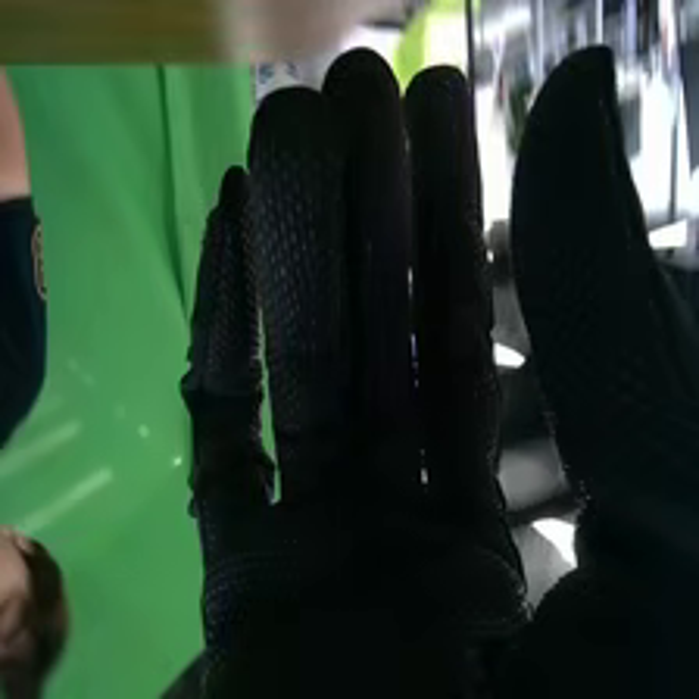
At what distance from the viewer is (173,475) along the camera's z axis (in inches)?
51.08

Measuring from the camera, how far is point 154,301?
1.199m

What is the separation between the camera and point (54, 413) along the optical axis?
1.035 m

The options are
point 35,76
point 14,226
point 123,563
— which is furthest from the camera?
point 123,563

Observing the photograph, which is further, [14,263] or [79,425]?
[79,425]

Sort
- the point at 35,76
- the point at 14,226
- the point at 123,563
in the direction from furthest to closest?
the point at 123,563 → the point at 35,76 → the point at 14,226

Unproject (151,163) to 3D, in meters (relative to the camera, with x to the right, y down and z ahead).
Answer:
(-0.662, -0.339, 1.150)

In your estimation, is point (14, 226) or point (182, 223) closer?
point (14, 226)

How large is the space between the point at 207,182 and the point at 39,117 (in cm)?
46.1

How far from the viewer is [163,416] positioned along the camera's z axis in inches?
49.48

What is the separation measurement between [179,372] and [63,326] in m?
0.345

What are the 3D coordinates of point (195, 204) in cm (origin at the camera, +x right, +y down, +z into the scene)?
(-56.2, -28.6, 125.1)

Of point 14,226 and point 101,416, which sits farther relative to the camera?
point 101,416

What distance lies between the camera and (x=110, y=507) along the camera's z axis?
3.814 feet

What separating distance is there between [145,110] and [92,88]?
13.9 cm

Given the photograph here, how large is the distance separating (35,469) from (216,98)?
866 millimetres

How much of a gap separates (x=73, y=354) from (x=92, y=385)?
74 mm

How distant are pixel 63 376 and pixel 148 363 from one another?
0.747ft

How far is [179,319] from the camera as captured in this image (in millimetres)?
1265

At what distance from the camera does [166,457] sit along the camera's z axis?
1279 millimetres

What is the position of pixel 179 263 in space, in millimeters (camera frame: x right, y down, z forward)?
(-616, -167, 1248)

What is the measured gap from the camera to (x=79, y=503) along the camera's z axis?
3.603ft

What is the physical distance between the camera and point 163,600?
131.5 cm
